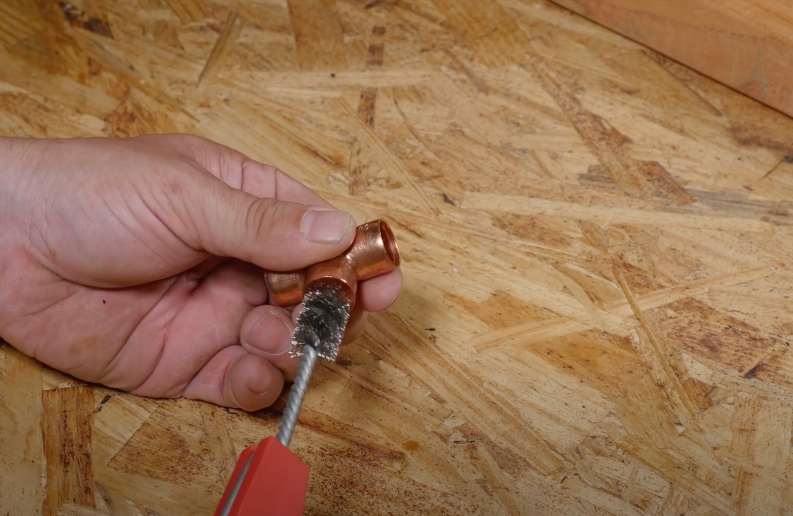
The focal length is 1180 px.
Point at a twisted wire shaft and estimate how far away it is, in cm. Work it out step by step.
Position in the image: (297, 395)
Endpoints: (281, 444), (312, 346)
Span in the image = √((312 - 281)² + (444 - 346)²) = 103 px
Real span ≈ 3.1 cm
Distance from the camera = focal length × real span / span in the image = 1180 × 3.1 / 103 = 35.5 cm
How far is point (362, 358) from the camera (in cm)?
43.4
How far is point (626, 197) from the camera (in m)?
0.497
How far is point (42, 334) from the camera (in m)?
0.405
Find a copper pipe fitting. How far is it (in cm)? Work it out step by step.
Position in the image: (341, 267)
Endpoints: (271, 297), (395, 242)
Span in the image = √((395 - 271)² + (297 - 242)²) = 136 px
Real span ≈ 4.4 cm
Distance from the camera = focal length × real span / span in the image = 1180 × 4.4 / 136 = 38.2 cm
